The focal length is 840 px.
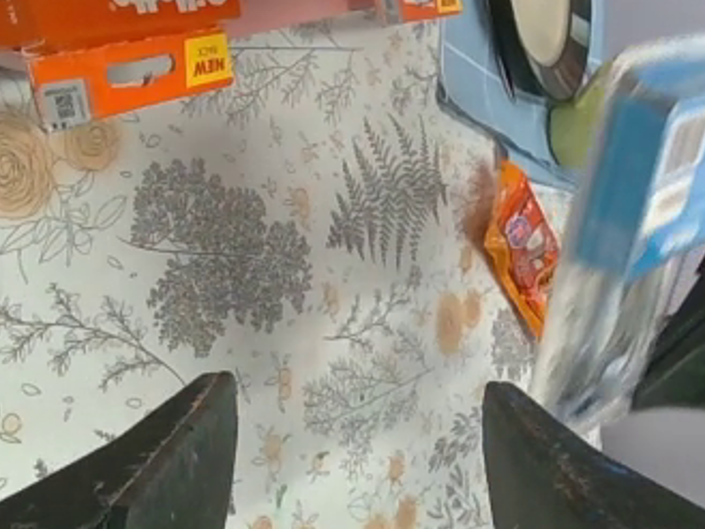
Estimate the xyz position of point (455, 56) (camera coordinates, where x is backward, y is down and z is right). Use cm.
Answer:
(-61.6, -15.1, 7.5)

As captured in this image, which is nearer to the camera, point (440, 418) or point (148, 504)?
point (148, 504)

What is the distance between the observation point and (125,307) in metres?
0.35

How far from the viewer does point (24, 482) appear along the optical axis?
0.31 m

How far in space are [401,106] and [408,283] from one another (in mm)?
116

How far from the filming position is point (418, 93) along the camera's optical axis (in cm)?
57.1

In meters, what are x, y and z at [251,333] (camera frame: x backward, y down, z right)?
(-0.417, 0.034, -0.050)

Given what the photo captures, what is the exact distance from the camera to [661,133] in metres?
0.28

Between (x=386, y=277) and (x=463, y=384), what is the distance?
0.14 metres

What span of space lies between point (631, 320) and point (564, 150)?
0.46 meters

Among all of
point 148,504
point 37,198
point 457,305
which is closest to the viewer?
point 148,504

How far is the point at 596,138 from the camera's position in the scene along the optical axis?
29.7 cm

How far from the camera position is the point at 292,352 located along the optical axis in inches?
17.53

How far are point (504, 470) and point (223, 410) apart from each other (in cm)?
4.6

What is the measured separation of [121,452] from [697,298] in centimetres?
38.8

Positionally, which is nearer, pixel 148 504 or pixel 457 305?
pixel 148 504

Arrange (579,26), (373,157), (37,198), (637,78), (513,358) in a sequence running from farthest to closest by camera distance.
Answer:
(579,26), (513,358), (373,157), (37,198), (637,78)

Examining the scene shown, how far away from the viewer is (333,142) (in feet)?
1.58

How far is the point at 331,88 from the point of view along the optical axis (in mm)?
481

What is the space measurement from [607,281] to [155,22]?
0.620 feet

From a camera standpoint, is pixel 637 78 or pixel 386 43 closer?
pixel 637 78

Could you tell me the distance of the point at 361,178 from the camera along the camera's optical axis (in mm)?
506

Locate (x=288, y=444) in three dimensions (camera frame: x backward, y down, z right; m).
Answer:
(-0.440, 0.095, -0.034)
